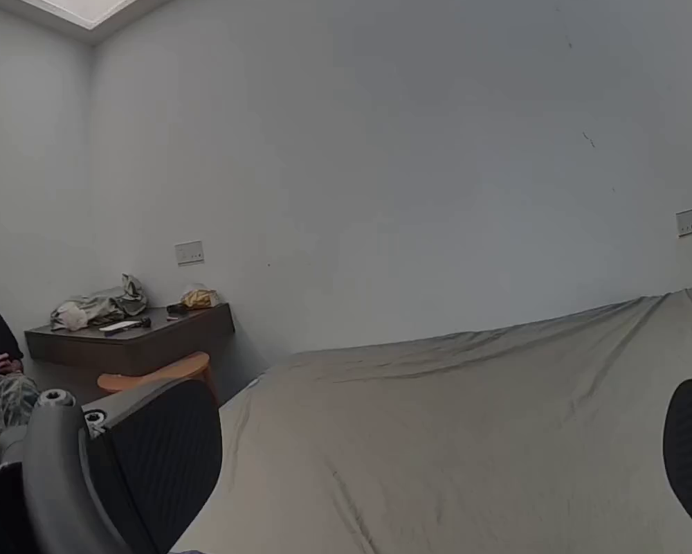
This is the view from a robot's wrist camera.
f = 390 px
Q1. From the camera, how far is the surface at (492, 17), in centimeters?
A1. Depth: 120.9 centimetres.

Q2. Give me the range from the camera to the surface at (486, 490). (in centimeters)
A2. Maybe 61.3 centimetres.

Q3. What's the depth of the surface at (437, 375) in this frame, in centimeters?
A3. Somewhere near 117.1 centimetres.

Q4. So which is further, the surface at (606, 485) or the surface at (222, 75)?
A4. I think the surface at (222, 75).

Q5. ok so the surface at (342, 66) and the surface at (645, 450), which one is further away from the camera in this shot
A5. The surface at (342, 66) is farther.

